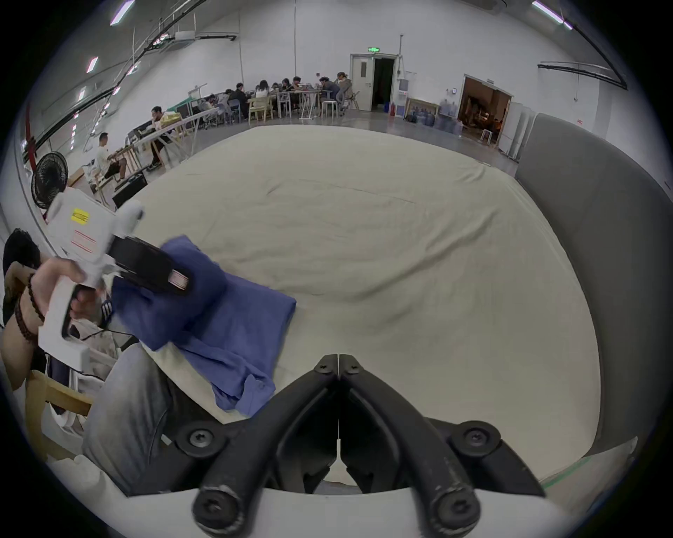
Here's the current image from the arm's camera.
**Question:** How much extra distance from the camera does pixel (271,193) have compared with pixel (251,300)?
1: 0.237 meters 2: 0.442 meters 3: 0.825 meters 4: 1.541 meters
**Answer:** 1

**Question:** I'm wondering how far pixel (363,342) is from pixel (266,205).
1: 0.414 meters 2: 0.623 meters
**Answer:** 1

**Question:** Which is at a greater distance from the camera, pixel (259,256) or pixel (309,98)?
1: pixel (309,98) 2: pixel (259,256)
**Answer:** 1

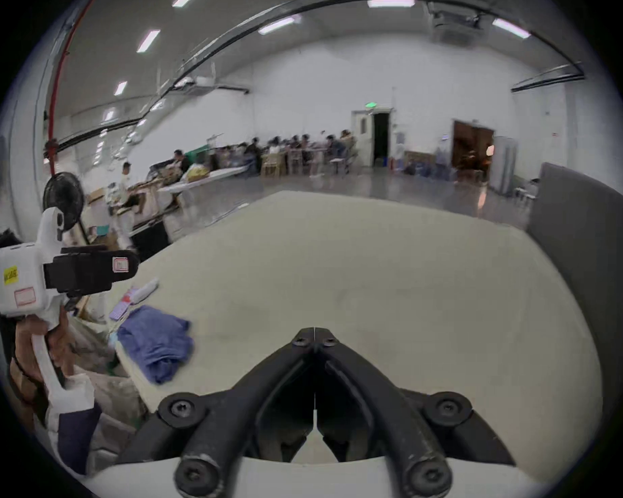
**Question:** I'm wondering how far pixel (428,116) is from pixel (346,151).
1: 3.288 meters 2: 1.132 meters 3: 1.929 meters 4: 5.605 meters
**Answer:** 1

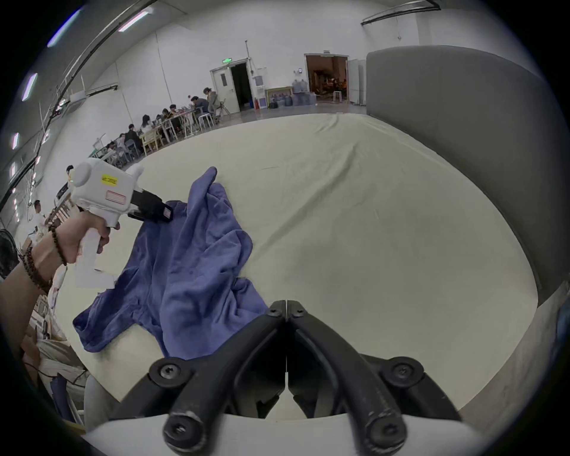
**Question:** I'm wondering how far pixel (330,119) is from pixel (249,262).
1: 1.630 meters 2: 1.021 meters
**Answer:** 2

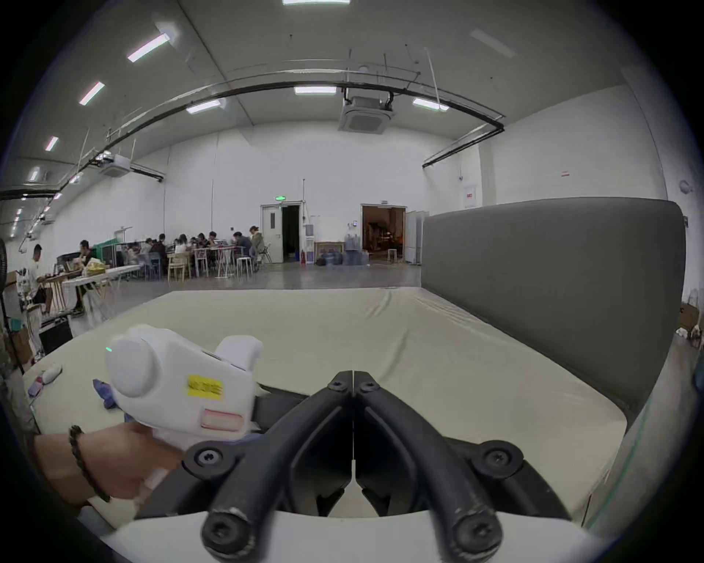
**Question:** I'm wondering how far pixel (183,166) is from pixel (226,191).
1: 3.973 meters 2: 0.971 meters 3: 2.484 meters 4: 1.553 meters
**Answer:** 3

